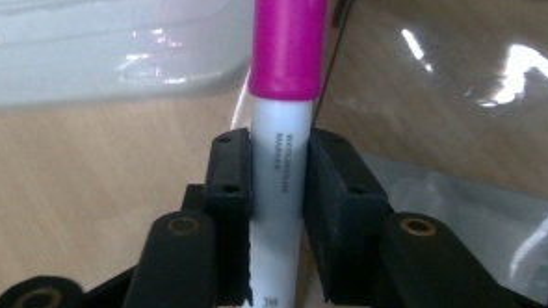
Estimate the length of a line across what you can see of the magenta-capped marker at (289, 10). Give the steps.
Actual size ≈ 1.5 cm
Edge pixels: (256, 8), (323, 13)
Size in the image = √((323 − 256)² + (13 − 8)²) = 67 px
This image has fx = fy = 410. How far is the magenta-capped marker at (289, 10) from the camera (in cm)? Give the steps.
Depth = focal length × actual size ÷ size in the image = 410 × 1.5 ÷ 67 = 9.2 cm
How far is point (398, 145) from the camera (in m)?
0.130
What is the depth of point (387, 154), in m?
0.131
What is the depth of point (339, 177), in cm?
8.0
